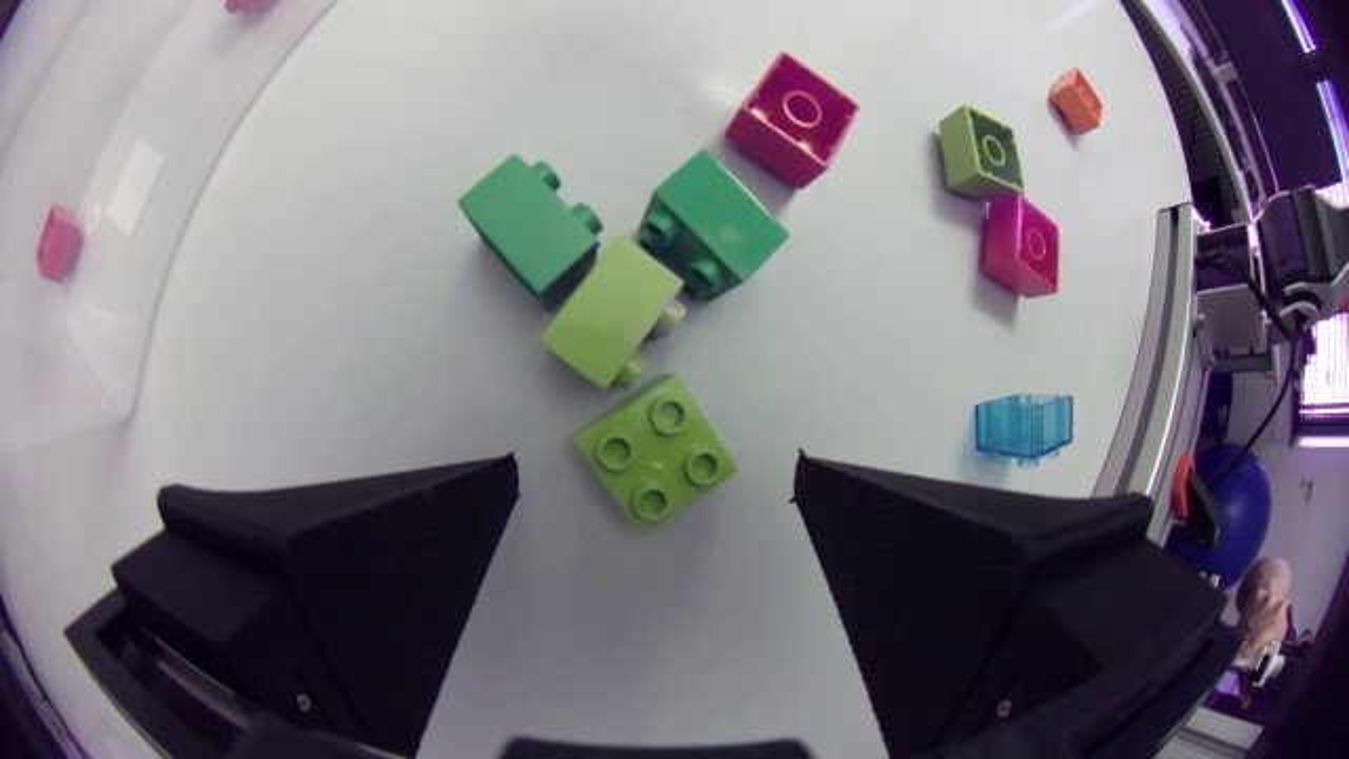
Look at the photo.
* **width (the lime brick near (656,448)) (millimeters):** 31
* **the tilted brick near (614,313) long side (millimeters):** 31
* **the lime brick near (656,448) depth from viewpoint (millimeters):** 120
* **the tilted brick near (614,313) width estimate (millimeters):** 19
* **real distance the lime brick near (656,448) to the tilted brick near (614,313) (millimeters):** 37
